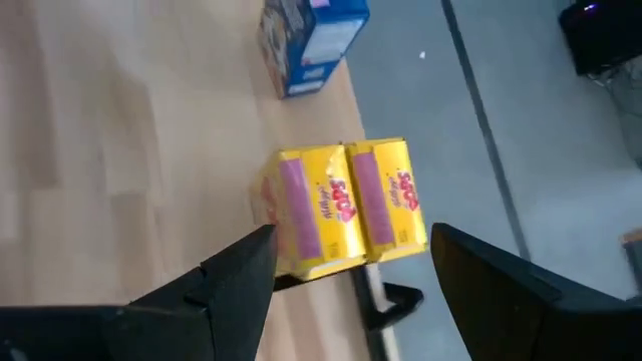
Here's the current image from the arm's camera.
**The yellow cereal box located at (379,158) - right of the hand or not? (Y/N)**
Y

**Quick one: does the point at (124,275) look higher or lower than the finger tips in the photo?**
lower

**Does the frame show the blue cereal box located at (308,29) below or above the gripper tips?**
above

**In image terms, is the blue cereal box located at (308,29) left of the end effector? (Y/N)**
Y

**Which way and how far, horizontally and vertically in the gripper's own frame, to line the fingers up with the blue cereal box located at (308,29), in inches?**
left 0.9 inches, then up 2.9 inches

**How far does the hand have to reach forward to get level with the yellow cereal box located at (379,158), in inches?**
about 3.7 inches

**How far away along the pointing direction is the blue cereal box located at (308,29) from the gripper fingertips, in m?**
about 0.147 meters

